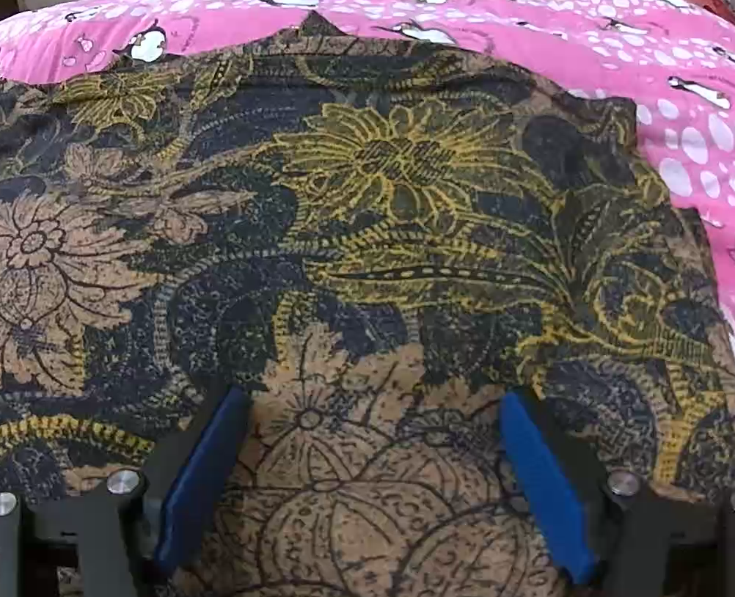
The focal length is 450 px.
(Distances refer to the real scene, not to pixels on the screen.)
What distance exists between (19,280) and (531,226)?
195mm

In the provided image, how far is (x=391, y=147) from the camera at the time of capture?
0.178 m

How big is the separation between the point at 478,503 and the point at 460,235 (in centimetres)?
8.9

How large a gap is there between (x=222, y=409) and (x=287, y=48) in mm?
204

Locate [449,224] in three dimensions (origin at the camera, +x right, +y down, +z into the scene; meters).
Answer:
(0.029, -0.026, 0.156)

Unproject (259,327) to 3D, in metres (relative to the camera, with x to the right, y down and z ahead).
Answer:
(-0.032, 0.009, 0.132)

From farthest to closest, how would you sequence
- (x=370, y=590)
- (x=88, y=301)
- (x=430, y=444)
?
1. (x=88, y=301)
2. (x=430, y=444)
3. (x=370, y=590)

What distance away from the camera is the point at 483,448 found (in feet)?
0.364

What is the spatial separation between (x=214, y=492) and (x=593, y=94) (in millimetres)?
258

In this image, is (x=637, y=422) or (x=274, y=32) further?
(x=274, y=32)

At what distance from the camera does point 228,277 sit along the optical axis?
0.143 metres

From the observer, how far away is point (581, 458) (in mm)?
83

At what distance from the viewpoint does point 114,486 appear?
0.234 ft

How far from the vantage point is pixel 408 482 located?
106 mm

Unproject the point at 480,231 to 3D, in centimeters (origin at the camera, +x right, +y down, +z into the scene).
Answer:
(4.0, -2.3, 15.3)

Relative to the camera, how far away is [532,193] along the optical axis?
15.9 centimetres

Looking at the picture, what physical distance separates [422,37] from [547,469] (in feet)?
0.772

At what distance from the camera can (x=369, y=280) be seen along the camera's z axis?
143 millimetres

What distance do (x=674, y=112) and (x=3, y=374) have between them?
0.339m

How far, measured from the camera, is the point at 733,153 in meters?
0.187

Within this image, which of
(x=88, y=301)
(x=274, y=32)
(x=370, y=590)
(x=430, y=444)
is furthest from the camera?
(x=274, y=32)

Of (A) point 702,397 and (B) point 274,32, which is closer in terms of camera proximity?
(A) point 702,397

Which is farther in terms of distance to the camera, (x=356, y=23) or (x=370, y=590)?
(x=356, y=23)
